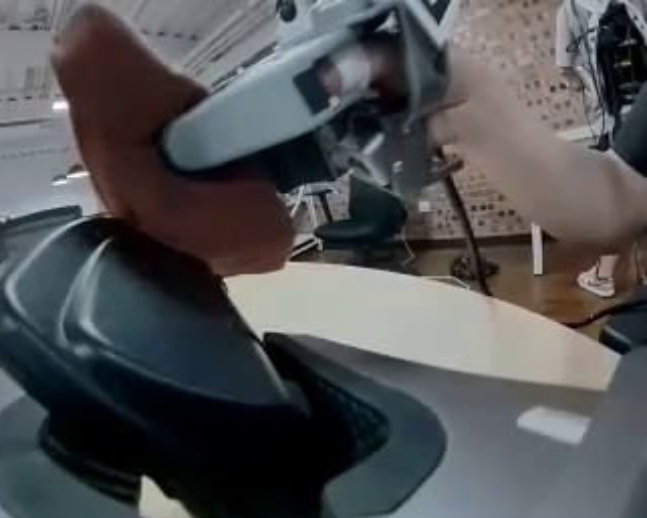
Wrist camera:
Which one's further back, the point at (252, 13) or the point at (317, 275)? point at (252, 13)
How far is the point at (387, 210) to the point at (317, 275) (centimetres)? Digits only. 188.7
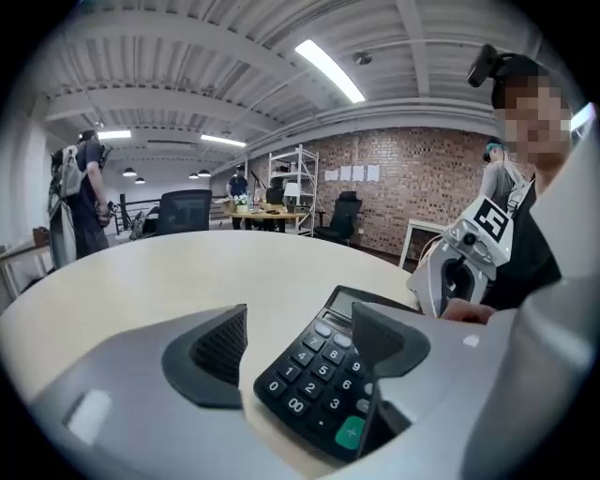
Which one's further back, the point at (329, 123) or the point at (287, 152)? point at (287, 152)
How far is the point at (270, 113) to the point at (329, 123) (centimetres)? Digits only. 150.3
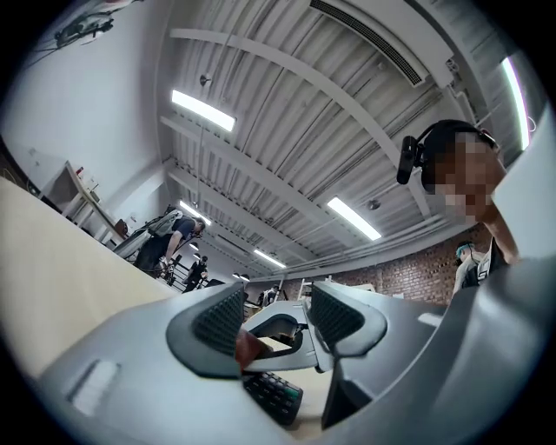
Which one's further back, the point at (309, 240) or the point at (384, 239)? point at (309, 240)
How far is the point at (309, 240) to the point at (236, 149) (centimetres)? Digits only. 303.2
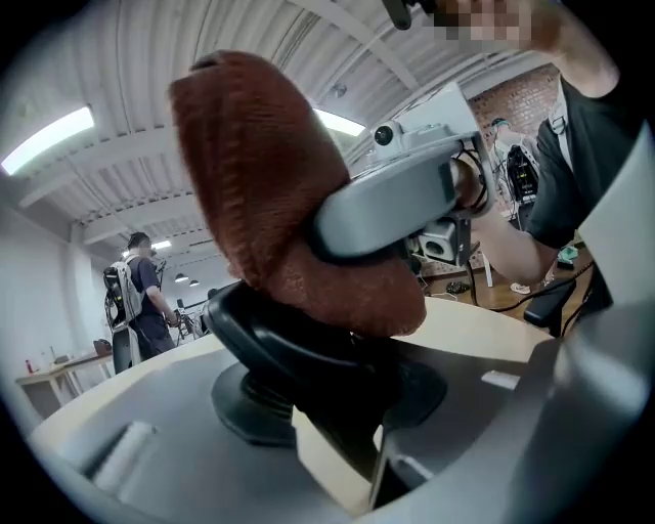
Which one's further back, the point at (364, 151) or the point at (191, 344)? point at (364, 151)
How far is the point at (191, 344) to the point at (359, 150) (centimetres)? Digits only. 334.6
